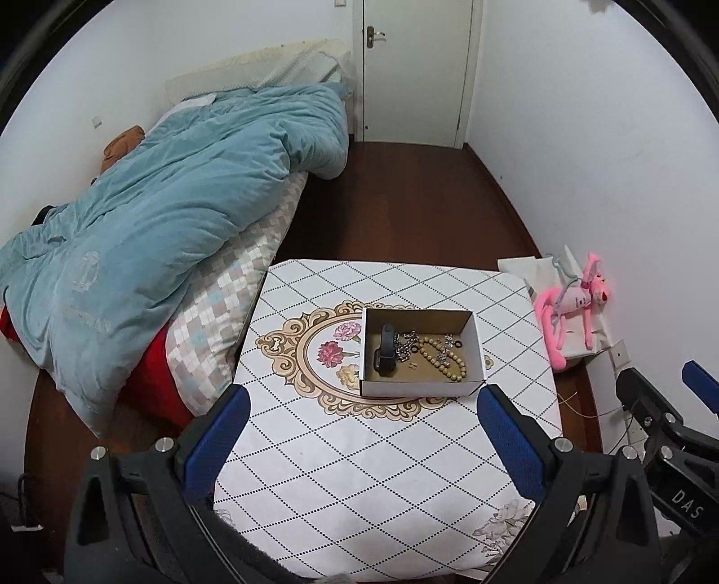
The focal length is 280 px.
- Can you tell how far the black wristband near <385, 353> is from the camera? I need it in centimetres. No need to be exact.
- Its depth is about 40 centimetres.
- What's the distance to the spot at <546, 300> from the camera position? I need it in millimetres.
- The camera is 806 millimetres from the spot at <546, 300>.
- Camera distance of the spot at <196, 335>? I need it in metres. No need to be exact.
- The depth is 0.43 metres.
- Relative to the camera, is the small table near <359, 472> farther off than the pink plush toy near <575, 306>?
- No
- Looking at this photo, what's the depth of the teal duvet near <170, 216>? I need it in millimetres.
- Around 404 millimetres.
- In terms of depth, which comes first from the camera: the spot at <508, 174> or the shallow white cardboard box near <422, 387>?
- Going with the shallow white cardboard box near <422, 387>.
